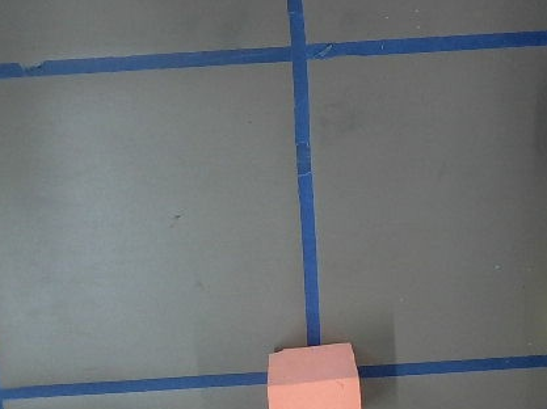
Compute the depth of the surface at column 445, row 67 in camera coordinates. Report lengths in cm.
41.4cm
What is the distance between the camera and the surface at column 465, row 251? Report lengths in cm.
43.9cm
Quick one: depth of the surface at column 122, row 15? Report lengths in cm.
41.6cm
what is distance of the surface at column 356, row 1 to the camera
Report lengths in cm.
40.8cm
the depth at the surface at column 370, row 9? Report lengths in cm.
40.9cm
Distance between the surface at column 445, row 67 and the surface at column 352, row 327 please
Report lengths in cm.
19.9cm
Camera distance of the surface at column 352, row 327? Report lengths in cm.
45.3cm
